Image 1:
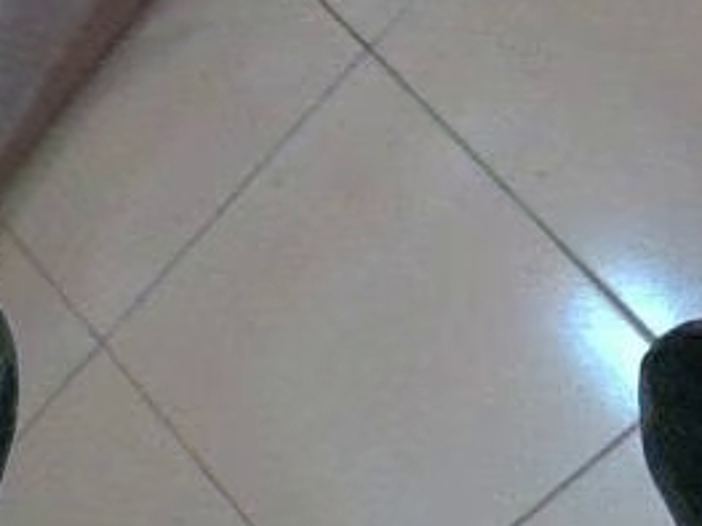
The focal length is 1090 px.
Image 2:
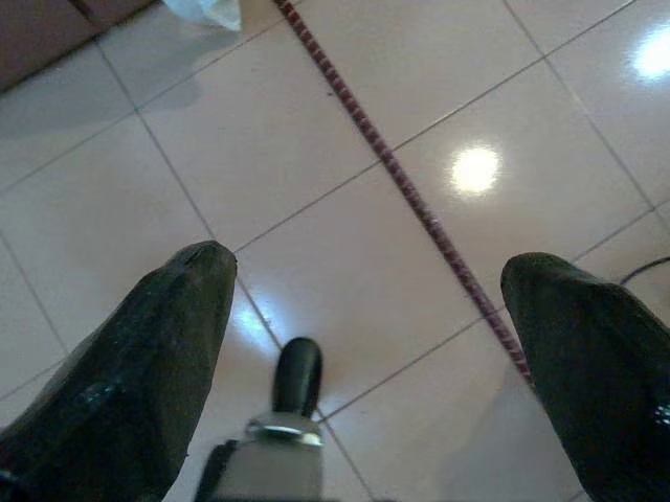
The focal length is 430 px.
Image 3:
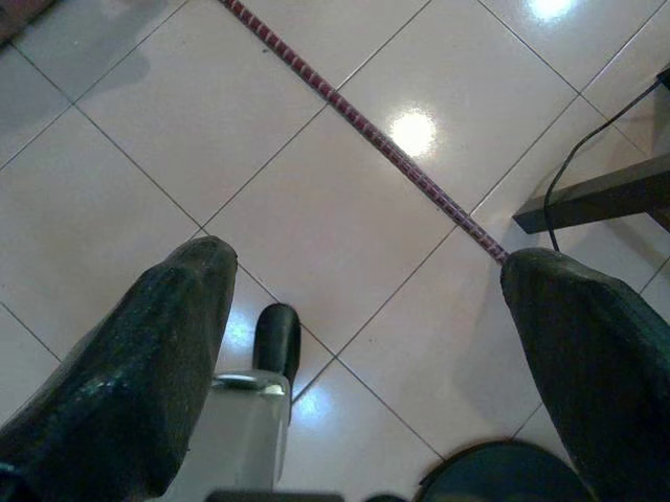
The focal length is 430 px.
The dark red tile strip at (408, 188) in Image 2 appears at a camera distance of 0.636 m.
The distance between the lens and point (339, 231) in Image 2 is 0.642 m.
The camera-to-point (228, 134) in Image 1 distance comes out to 0.758 m.
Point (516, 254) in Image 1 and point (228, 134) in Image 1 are 0.216 m apart.
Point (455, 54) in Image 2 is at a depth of 0.651 m.
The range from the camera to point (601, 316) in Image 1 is 0.679 m.
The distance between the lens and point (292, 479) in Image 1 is 0.760 m.
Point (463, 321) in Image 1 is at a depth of 0.711 m.
